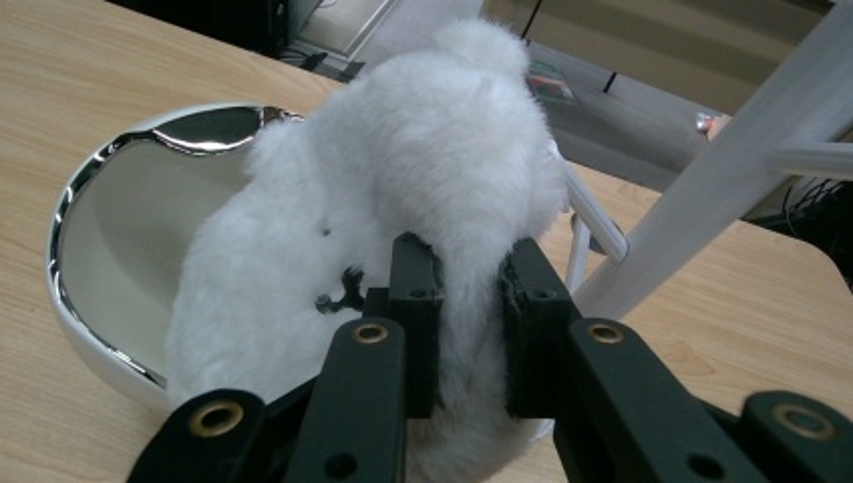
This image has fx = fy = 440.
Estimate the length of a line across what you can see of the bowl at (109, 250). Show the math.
Physical span ≈ 10.0 cm
Opposite edges: (85, 361), (203, 105)
Span in the image = √((203 - 85)² + (361 - 105)²) = 282 px
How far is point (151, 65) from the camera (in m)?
0.362
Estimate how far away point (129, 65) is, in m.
0.356
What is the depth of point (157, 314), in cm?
20.0
